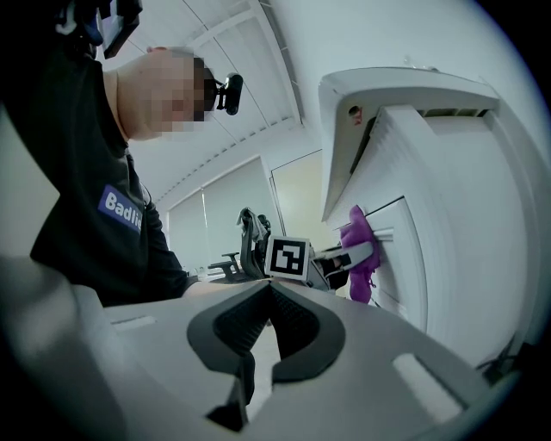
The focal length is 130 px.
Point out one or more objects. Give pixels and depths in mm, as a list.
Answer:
- cloth (358, 231): 224 mm

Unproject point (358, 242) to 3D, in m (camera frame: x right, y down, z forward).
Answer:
(0.158, 0.047, 0.220)

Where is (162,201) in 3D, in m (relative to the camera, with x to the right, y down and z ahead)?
(-3.632, -0.530, 3.416)

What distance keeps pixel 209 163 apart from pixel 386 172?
343.0cm

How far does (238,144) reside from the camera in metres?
2.59

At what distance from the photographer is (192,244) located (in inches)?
114.67

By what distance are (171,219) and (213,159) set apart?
91.05 inches

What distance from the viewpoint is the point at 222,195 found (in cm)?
279.5

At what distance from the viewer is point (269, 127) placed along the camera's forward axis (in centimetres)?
236.9

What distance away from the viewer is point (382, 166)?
0.14 meters

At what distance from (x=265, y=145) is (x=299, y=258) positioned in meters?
2.70

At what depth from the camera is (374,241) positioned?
21.4 cm

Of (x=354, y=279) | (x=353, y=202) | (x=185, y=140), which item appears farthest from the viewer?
(x=185, y=140)

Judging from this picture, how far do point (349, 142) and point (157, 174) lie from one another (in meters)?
3.88

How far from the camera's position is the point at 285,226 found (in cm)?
154.6

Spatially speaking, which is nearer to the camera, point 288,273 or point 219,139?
point 288,273

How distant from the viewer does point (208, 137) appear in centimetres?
216.1

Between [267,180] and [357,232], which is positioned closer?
[357,232]
